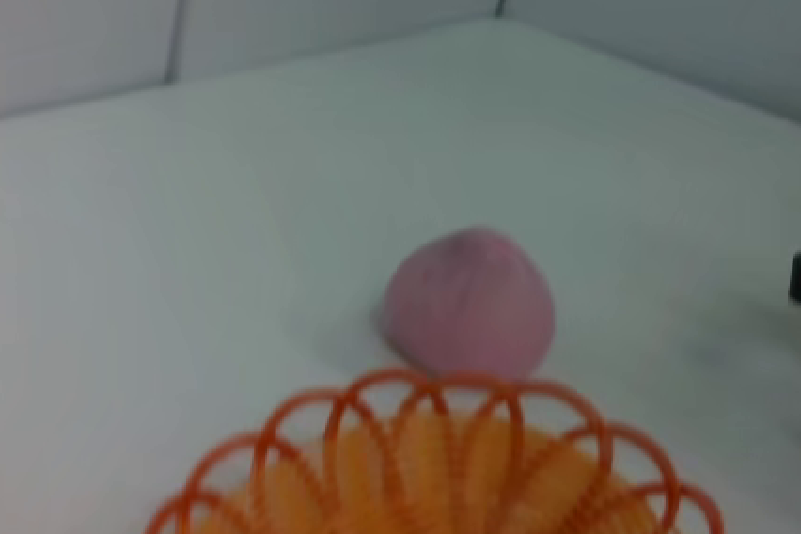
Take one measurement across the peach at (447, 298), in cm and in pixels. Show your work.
Physical size ≈ 6.3 cm
Opposite edges: (384, 294), (553, 307)
Apparent size = √((553 − 384)² + (307 − 294)²) = 169 px
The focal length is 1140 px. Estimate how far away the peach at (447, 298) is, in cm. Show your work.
Distance from the camera = focal length × physical size / apparent size = 1140 × 6.3 / 169 = 42.5 cm
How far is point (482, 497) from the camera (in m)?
0.345
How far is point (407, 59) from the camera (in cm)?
76.3
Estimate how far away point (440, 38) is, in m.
0.820
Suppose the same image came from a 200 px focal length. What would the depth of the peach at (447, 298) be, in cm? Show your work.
Distance from the camera = focal length × physical size / apparent size = 200 × 6.3 / 169 = 7.5 cm
